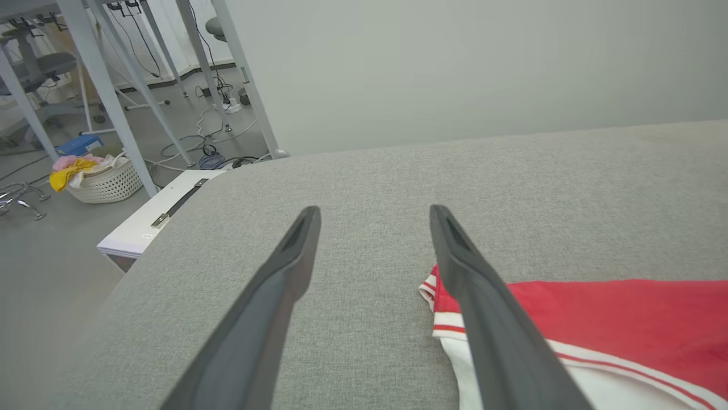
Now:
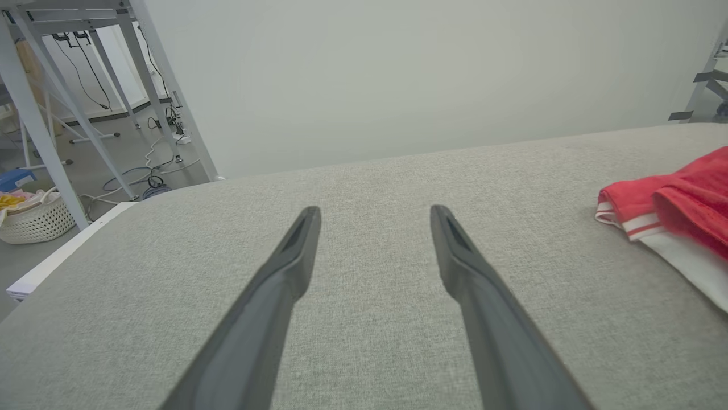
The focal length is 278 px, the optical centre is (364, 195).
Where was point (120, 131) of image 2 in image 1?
[169, 99]
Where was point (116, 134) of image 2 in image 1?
[166, 102]
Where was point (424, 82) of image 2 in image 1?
[490, 60]
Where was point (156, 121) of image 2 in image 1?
[203, 89]
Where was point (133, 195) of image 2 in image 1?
[190, 161]
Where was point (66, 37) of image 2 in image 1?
[119, 7]
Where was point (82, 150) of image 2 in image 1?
[138, 117]
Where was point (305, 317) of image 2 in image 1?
[406, 289]
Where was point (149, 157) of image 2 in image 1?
[200, 125]
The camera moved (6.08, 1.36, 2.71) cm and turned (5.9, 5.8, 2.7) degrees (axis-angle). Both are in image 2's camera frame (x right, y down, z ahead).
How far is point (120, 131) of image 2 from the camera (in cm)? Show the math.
Same point in image 1: (169, 99)
Lens distortion: too large to triangulate
Depth by eye ~ 206.4 cm
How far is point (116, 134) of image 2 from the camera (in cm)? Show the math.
Same point in image 1: (166, 102)
Lens distortion: too large to triangulate
Depth by eye ~ 200.1 cm
